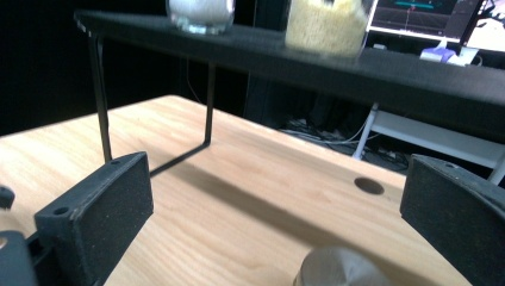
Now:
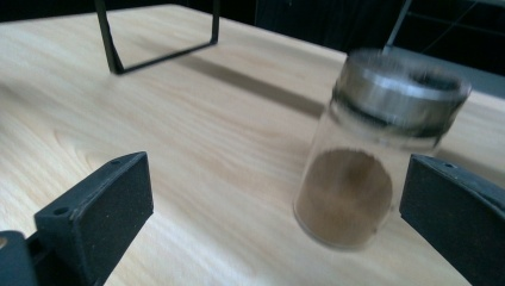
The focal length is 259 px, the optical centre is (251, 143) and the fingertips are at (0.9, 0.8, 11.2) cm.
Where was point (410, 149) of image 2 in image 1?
out of view
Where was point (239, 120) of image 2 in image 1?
[225, 248]
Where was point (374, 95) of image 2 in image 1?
out of view
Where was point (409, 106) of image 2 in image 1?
out of view
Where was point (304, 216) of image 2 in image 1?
out of view
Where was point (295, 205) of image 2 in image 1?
out of view
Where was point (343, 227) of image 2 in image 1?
out of view
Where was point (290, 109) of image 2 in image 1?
[272, 229]
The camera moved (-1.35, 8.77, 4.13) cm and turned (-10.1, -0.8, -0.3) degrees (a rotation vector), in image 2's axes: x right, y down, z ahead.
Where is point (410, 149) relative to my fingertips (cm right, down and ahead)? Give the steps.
Match in image 1: out of view, so can't triangulate
Depth ≈ 11.3 cm
Right of the camera = (x − centre x) × depth / focal length = (410 − 251) × 11.3 / 259 = 6.9 cm
Down from the camera = (y − centre y) × depth / focal length = (149 − 143) × 11.3 / 259 = 0.3 cm
From the fingertips = (right, down, depth) − fingertips = (6.9, 0.3, 11.3) − (0.9, 0.8, 11.2) = (6.0, -0.5, 0.1) cm
If I closed now, would that point be between the fingertips? no
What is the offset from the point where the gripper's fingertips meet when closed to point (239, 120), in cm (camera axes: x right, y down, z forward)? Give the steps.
Match in image 1: (225, 248)
Lens distortion: small
Without the rotation = (225, 248) rotated by (10.1, 0.8, 0.3) degrees = (230, 198)
Parallax in y = 198 − 120 = 78 px
Pixels from centre = 198 − 143 = 55 px
Depth = (focal length × move down − pixels from centre × move ahead) / parallax = (259 × 8.77 − 55 × 4.13) / 78 = (2271.43 − 227.15) / 78 = 2044.28 / 78 = 26.2 cm
Right of the camera = (x − centre x) × depth / focal length = (239 − 251) × 26.2 / 259 = -1.2 cm
Down from the camera = (y − centre y) × depth / focal length = (120 − 143) × 26.2 / 259 = -2.3 cm
From the fingertips = (right, down, depth) − fingertips = (-1.2, -2.3, 26.2) − (0.9, 0.8, 11.2) = (-2.1, -3.1, 15.0) cm
If I closed now, would that point be between the fingertips? no
